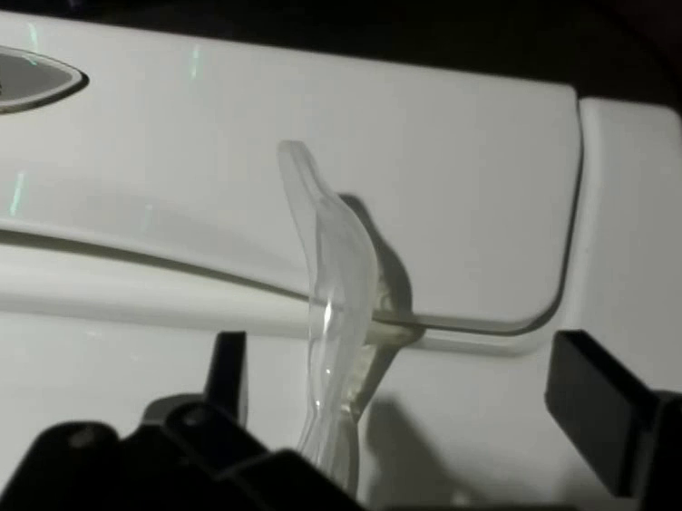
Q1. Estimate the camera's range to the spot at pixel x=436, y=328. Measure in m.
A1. 0.276

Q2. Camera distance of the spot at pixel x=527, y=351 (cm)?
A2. 28.1

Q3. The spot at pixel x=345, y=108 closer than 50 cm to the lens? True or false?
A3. true

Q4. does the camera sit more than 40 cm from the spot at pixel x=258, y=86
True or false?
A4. false

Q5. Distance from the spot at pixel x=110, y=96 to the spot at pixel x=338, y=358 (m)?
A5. 0.148

